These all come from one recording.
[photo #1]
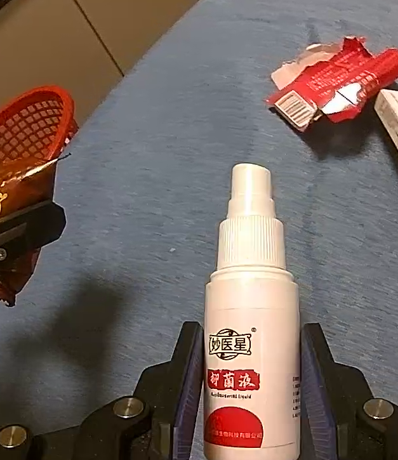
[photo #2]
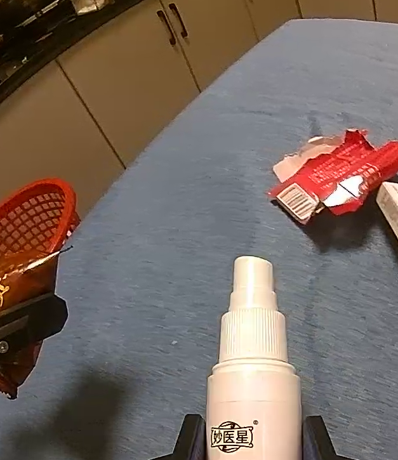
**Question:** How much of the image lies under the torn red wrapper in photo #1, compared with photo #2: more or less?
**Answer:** more

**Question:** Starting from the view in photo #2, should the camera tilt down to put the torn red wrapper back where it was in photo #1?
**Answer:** yes

